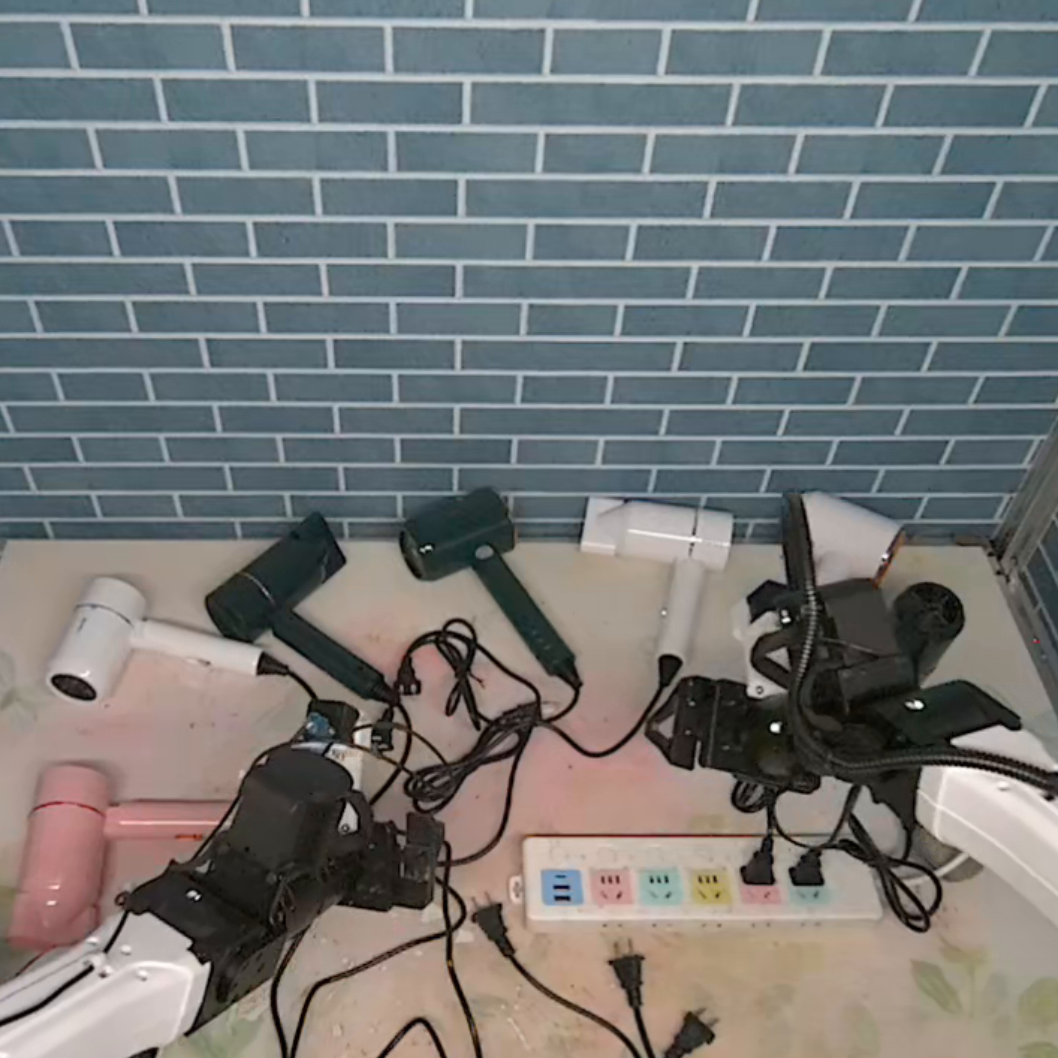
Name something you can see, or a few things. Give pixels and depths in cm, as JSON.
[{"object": "dark green slim hair dryer", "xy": [258, 603], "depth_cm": 111.8}]
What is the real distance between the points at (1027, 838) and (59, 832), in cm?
74.6
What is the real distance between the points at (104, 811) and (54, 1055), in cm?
47.5
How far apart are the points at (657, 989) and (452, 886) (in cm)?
19.3
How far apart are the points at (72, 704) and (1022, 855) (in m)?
0.845
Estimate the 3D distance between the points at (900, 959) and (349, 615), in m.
0.619
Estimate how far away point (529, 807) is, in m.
1.040
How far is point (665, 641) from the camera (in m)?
1.128
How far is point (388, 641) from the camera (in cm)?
114.5
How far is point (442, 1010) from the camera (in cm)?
89.7
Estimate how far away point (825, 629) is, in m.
0.676
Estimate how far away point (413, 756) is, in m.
1.059
